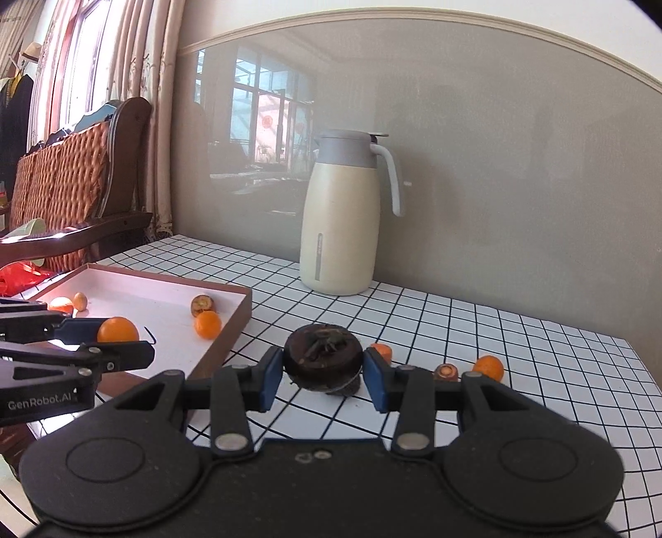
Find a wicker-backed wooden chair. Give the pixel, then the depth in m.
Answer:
(79, 182), 0.675 m

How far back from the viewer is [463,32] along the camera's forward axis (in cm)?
39.3

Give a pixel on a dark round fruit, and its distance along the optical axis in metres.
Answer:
(323,359), 0.136 metres

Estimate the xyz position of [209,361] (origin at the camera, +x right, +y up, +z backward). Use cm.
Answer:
(-11.5, -8.1, -29.0)

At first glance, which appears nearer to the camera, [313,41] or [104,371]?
[104,371]

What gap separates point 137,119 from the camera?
0.648 metres

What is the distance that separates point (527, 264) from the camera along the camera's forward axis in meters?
0.488

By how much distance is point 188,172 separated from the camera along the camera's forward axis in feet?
2.474

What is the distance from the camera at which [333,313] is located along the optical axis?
0.467 meters

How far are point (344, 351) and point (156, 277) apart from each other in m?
0.395

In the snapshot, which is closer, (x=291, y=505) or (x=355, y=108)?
(x=291, y=505)

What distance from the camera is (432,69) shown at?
1.472 feet

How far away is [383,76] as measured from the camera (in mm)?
491

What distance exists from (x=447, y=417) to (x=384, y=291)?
301mm

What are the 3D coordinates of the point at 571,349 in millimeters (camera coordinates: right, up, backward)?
(412, -114, -385)

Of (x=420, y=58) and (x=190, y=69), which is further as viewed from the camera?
(x=190, y=69)

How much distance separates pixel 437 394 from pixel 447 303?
0.478 meters

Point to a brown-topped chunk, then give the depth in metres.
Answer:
(446, 371), 0.306 metres

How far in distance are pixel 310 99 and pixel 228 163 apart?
25.7 centimetres

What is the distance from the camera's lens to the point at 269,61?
1.858 ft
